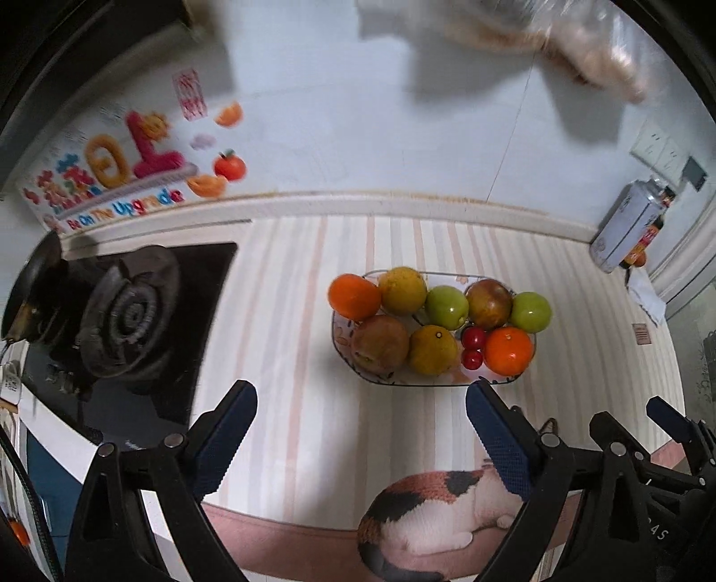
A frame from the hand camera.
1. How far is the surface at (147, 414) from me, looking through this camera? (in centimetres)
28.2 centimeters
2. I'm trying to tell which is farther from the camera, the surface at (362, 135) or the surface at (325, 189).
the surface at (325, 189)
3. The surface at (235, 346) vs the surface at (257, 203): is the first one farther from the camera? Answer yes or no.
no
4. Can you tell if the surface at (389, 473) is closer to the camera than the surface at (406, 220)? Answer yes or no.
yes
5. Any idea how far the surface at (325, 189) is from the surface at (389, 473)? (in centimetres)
42.8 centimeters
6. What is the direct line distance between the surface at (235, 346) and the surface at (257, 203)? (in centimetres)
25.2 centimeters
